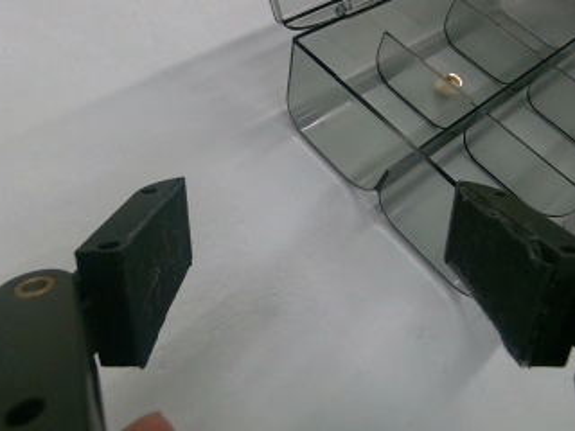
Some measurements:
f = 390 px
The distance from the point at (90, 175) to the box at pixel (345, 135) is 106 mm.
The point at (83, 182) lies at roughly 161 mm from the camera.
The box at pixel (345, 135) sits 157 mm from the camera.
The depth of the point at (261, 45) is 211 mm.
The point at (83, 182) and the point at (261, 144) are 77 mm apart.
